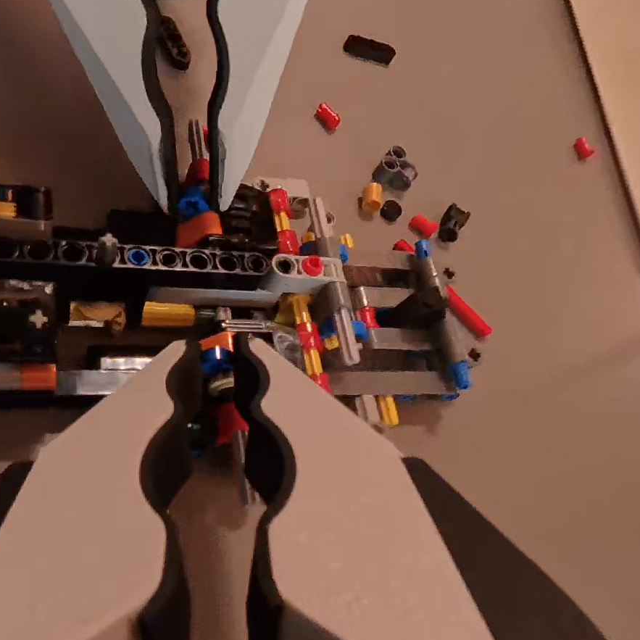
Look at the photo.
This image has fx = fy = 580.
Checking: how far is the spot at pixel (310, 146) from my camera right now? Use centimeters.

Its depth is about 24.2cm.

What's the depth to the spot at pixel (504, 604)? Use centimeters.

It's 7.2cm away.

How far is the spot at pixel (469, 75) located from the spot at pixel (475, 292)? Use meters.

Close to 0.121m.

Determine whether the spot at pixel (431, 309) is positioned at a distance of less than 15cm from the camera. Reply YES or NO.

NO.

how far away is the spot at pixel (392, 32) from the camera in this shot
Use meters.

About 0.299m from the camera.

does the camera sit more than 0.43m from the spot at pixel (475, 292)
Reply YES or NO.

NO.

